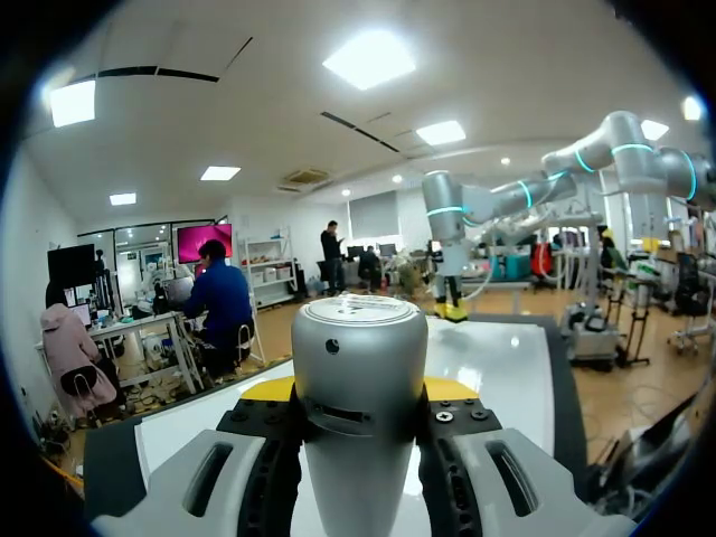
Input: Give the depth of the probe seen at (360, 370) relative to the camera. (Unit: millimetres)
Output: 70 millimetres
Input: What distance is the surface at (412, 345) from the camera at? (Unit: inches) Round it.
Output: 3 inches
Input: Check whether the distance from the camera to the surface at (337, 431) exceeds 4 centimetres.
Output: yes
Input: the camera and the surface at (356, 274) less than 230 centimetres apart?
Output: no
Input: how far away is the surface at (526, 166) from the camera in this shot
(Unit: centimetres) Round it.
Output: 355 centimetres
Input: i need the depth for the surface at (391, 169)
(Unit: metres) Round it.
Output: 4.21 metres
